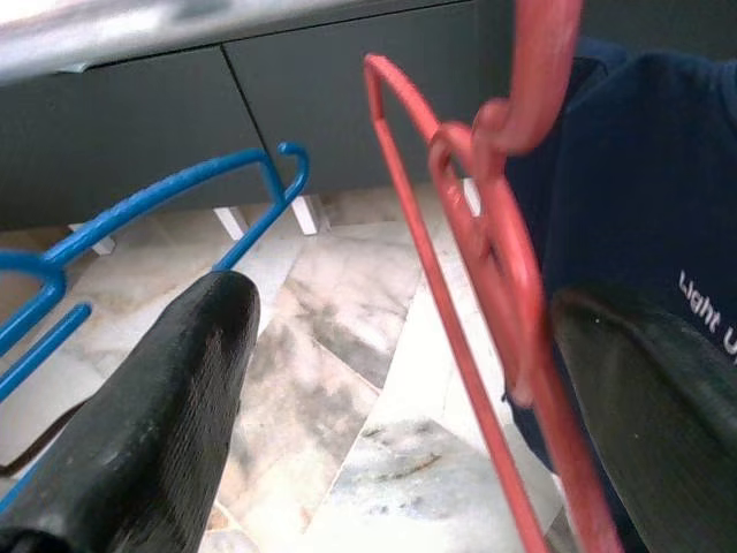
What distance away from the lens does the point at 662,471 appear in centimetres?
6.8

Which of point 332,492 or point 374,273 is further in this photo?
point 374,273

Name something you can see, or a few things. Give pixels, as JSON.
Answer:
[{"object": "red hanger", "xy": [484, 264]}]

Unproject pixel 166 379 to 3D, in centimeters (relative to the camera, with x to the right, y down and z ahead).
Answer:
(-2.8, 1.4, 6.2)

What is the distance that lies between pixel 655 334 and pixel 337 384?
2.915 ft

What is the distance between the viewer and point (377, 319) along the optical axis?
1.00m

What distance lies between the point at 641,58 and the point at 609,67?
16 millimetres

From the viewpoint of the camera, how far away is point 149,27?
28.75 inches

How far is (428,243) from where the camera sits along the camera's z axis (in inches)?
9.24

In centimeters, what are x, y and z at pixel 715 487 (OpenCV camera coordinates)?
(4.3, 2.7, 5.9)

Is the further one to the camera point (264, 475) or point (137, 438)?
point (264, 475)

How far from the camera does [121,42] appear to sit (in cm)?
72.4

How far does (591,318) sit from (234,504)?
2.925 feet

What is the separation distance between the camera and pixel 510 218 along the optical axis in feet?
0.35

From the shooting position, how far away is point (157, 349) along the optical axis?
0.219 ft

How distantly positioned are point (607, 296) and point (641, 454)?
0.091ft

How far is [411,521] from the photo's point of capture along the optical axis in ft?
2.48

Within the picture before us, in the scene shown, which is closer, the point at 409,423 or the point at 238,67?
the point at 238,67
